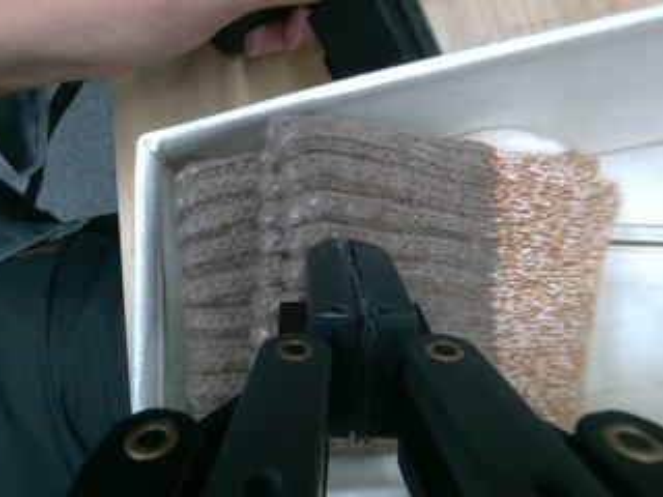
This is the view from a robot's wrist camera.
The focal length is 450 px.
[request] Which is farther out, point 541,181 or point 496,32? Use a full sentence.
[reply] Of point 541,181 and point 496,32, the more remote from the camera is point 496,32.
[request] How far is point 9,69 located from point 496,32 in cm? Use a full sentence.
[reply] Point 496,32 lies at a distance from point 9,69 of about 22.0 cm.
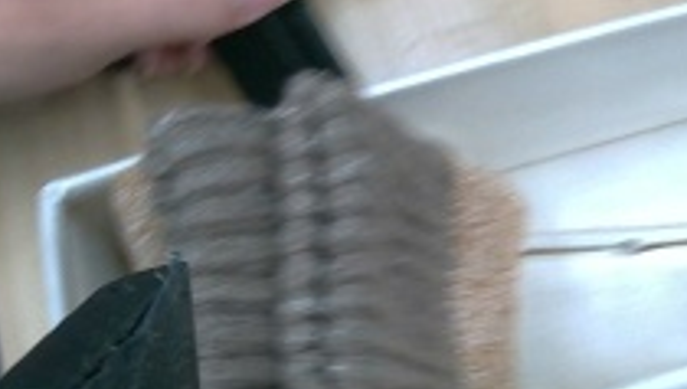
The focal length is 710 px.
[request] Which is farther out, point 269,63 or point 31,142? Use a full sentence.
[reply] Of point 269,63 and point 31,142, the more remote from the camera is point 31,142.
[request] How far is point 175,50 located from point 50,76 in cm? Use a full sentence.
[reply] Point 50,76 lies at a distance from point 175,50 of about 4.8 cm.
